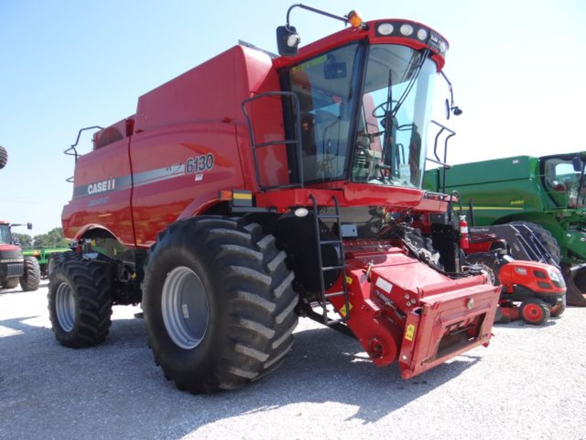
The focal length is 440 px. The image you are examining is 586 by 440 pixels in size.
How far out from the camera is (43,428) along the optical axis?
2861 mm

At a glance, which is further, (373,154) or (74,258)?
(74,258)

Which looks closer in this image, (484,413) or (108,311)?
(484,413)

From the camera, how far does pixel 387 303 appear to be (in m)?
3.48

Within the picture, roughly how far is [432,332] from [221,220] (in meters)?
1.76

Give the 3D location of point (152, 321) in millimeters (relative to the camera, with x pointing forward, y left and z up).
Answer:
(3793, 1202, -869)

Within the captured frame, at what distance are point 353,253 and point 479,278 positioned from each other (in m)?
1.22

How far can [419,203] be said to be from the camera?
15.1ft

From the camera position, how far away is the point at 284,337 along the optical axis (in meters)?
3.20

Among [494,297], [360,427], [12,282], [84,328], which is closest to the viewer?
[360,427]

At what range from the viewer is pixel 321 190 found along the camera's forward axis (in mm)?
3592

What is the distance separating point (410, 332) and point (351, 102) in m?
1.90

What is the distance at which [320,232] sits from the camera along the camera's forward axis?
390cm

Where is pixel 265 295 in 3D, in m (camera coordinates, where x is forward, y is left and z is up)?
(3.12, 0.19, -0.53)

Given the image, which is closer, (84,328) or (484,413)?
(484,413)

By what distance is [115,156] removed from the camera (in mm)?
5598

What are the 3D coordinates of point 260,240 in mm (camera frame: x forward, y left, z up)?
(3318, 240, -154)

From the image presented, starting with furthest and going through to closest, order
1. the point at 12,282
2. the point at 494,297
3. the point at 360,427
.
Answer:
the point at 12,282 → the point at 494,297 → the point at 360,427

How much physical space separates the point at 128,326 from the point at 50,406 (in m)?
3.42

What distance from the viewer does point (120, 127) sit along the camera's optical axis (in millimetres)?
5730

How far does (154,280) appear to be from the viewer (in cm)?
382

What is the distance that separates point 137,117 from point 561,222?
904 cm

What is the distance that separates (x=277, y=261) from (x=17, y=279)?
46.8 ft
